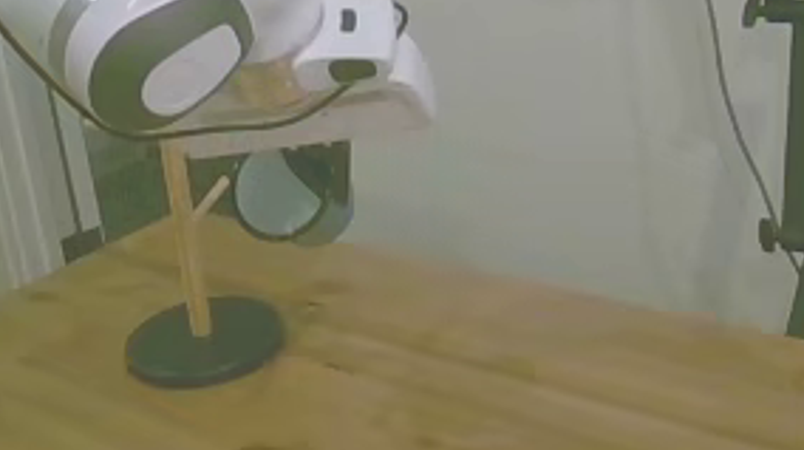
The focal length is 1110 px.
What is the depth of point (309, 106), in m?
0.806
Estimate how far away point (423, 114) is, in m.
0.806
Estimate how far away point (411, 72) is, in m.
0.774
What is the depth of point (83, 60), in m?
0.647
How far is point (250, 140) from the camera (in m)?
0.835
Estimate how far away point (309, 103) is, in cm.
80.6
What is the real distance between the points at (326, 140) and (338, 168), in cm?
3.6
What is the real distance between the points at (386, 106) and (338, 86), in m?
0.048
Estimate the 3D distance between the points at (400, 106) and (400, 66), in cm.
4.3
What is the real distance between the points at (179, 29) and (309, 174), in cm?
25.9
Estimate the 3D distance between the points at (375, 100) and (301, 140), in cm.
7.2
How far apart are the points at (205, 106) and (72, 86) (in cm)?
15.5
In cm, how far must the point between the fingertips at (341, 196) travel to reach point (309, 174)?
5.1
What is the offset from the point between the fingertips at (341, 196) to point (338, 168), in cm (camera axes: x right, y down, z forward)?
-0.2, -2.7, -4.6
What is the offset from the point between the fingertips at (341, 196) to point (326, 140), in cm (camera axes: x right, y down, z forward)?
-1.0, -5.0, -7.2
